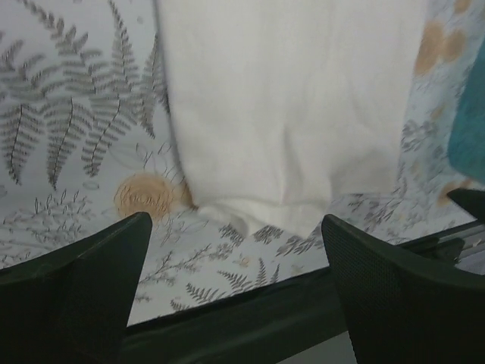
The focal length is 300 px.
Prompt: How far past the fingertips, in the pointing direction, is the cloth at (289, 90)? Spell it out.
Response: five inches

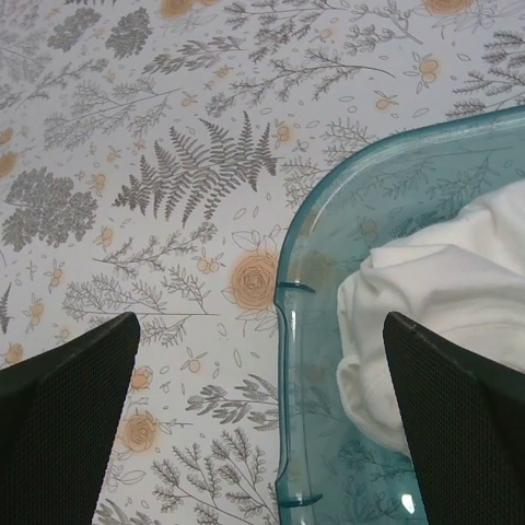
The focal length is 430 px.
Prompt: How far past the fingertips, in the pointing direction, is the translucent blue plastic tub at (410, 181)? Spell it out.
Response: six inches

